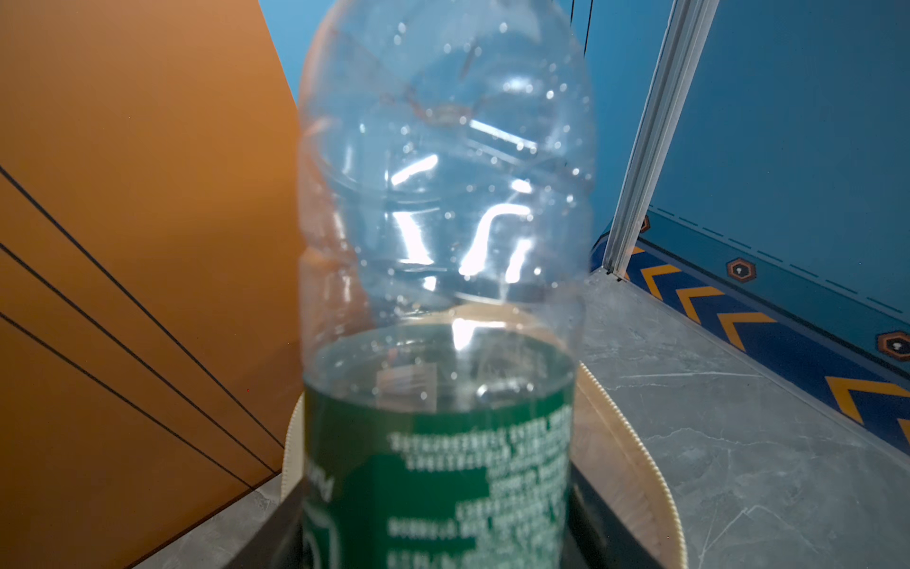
| the cream slatted bin at <611, 457> from gripper fingertips | 8 inches |
